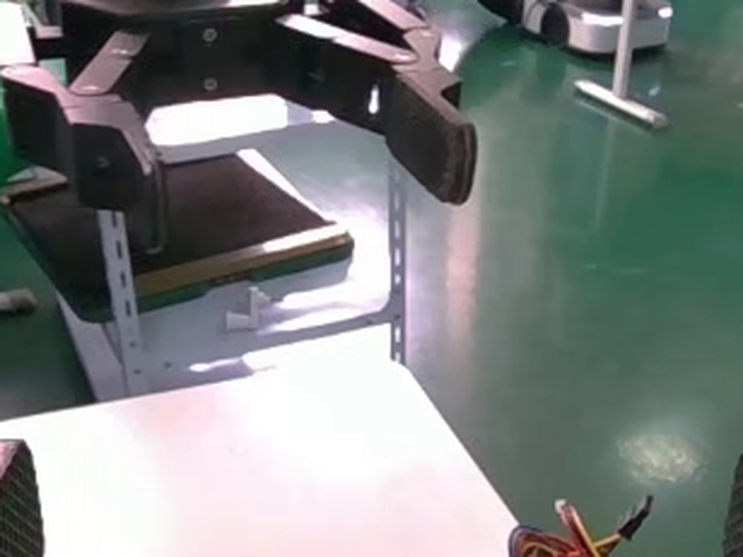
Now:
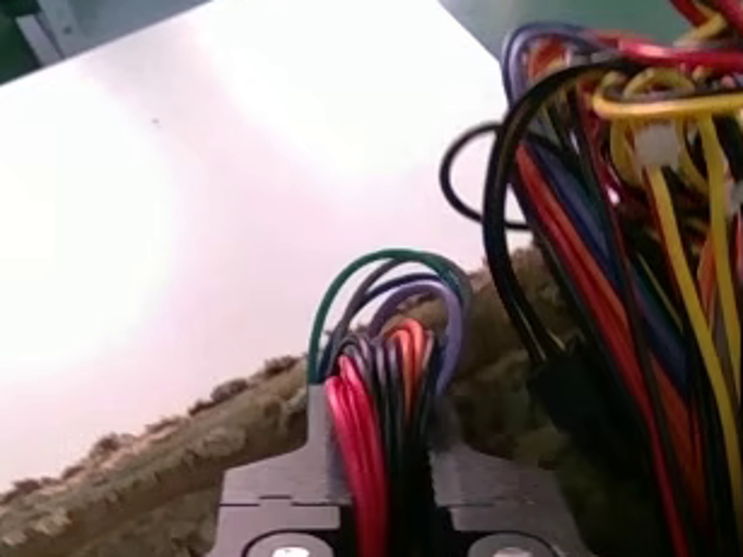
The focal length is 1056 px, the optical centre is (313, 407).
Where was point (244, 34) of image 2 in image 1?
[298, 401]
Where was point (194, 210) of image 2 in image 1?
[252, 522]
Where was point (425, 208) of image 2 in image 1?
[414, 552]
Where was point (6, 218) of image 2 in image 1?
[112, 499]
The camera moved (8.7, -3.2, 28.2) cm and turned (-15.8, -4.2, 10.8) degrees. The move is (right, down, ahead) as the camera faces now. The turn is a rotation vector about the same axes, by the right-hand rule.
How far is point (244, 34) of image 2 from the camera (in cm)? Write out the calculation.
Match in image 1: (298, 401)
Lens distortion: small
Without the rotation = (298, 401) rotated by (15.8, 4.2, -10.8) degrees = (347, 99)
Shift in x = 347 − 244 = 103 px
Pixels from centre = 347 − 313 = 34 px
Depth = (focal length × move right − pixels from centre × move ahead) ÷ shift = (1056 × 8.7 − 34 × 28.2) ÷ 103 = (9187.2 − 958.8) ÷ 103 = 8228.4 ÷ 103 = 79.9 cm
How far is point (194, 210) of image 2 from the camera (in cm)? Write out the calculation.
Match in image 1: (252, 522)
Lens distortion: small
Without the rotation = (252, 522) rotated by (15.8, 4.2, -10.8) degrees = (324, 232)
Shift in x = 324 − 194 = 130 px
Pixels from centre = 324 − 313 = 11 px
Depth = (focal length × move right − pixels from centre × move ahead) ÷ shift = (1056 × 8.7 − 11 × 28.2) ÷ 130 = (9187.2 − 310.2) ÷ 130 = 8877 ÷ 130 = 68.3 cm
